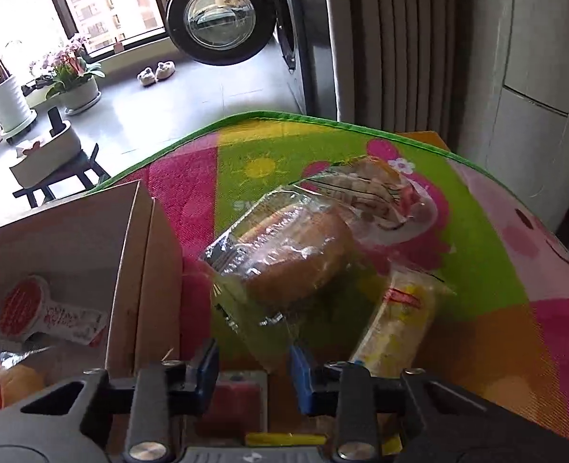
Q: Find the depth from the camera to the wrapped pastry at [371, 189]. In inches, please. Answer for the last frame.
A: 8.2 inches.
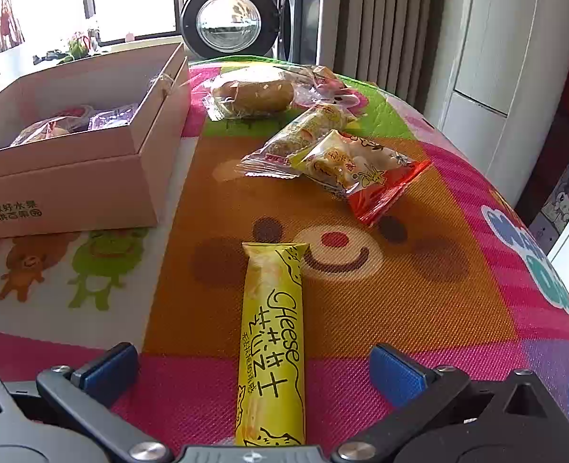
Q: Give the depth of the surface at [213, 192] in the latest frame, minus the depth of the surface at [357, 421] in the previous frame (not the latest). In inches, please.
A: 6.7 inches.
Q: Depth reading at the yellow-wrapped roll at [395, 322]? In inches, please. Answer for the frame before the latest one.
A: 6.3 inches.
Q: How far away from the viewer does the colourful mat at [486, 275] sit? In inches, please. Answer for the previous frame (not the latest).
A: 7.6 inches.
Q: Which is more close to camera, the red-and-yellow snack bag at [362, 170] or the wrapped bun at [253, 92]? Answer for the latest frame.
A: The red-and-yellow snack bag.
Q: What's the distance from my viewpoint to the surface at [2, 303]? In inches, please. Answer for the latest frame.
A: 6.2 inches.
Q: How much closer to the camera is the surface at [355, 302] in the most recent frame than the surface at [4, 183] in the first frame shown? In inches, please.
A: 52.5 inches.
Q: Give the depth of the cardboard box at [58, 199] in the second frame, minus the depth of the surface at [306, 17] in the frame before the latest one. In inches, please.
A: -30.0 inches.
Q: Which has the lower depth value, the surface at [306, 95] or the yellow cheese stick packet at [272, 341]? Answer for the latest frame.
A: The yellow cheese stick packet at [272, 341].
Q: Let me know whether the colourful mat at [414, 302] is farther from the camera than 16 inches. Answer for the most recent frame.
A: No.
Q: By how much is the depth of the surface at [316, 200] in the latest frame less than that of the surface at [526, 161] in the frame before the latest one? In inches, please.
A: 13.7 inches.
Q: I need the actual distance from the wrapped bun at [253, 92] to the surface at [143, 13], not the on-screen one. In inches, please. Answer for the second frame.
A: 104.0 inches.
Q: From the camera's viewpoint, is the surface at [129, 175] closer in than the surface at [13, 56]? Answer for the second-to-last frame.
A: Yes.
